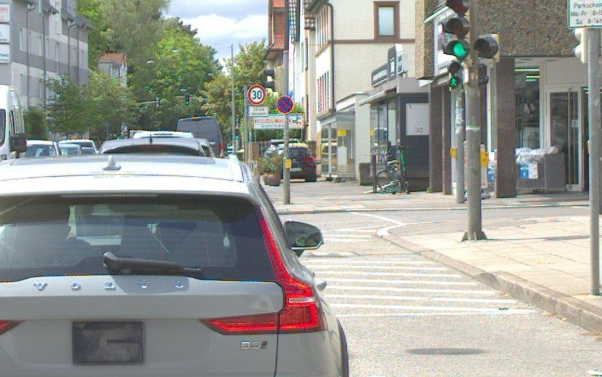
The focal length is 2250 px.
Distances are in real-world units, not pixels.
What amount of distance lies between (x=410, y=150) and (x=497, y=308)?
155 ft

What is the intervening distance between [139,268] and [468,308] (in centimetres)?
1066

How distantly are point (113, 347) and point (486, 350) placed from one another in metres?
8.64

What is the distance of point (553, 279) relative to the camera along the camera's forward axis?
2152cm

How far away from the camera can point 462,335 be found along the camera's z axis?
57.1 feet

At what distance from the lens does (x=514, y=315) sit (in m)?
19.2

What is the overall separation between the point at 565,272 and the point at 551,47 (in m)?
23.9

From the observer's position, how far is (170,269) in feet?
32.1

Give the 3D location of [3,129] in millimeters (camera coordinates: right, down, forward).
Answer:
(-5431, -1071, 40996)

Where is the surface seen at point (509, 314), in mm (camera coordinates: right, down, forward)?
(1772, 1068, 19323)

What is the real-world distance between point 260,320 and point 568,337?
31.5 feet

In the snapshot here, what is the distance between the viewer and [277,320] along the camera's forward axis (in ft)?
26.4

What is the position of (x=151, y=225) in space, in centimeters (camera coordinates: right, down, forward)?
(-64, 16, 971)

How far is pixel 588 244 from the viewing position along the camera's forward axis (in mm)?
26878

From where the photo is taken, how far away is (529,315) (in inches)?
754

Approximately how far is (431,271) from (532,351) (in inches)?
322

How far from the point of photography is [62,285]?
8.48 m

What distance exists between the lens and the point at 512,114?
4988 cm
